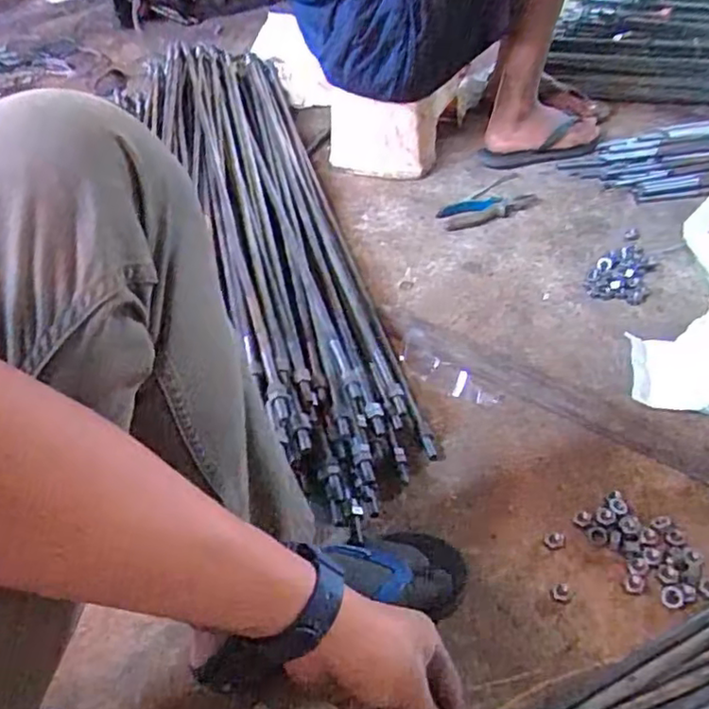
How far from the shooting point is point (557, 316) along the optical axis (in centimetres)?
91.0

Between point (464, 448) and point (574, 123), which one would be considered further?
point (574, 123)

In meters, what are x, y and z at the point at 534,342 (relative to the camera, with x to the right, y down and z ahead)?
(0.246, -0.016, 0.877)

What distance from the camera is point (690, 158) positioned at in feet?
3.71

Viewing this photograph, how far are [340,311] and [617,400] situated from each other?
1.212ft

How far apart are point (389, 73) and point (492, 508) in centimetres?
71.2

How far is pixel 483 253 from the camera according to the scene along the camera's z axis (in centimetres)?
102.7

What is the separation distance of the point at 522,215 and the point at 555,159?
19.9 cm

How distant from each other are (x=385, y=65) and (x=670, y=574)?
81.6 centimetres

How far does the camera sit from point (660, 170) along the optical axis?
113.7cm

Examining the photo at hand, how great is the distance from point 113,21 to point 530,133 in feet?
5.05

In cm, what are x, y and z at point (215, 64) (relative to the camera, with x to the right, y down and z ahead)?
(-31.9, -66.2, 146.6)

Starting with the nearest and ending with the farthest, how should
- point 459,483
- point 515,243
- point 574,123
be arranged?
point 459,483 < point 515,243 < point 574,123

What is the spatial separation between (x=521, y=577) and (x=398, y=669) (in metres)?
0.32

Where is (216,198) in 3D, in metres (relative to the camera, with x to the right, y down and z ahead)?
(-0.216, -0.245, 1.006)

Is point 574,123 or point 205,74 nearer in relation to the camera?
point 574,123

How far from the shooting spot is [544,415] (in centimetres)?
78.2

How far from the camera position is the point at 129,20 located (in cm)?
203.9

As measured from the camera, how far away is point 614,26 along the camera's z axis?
1.59 metres

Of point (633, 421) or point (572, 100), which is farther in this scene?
point (572, 100)

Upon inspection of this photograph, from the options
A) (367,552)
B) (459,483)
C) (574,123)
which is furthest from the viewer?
(574,123)

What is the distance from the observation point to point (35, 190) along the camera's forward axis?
0.31 metres

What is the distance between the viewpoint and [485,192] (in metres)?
1.13
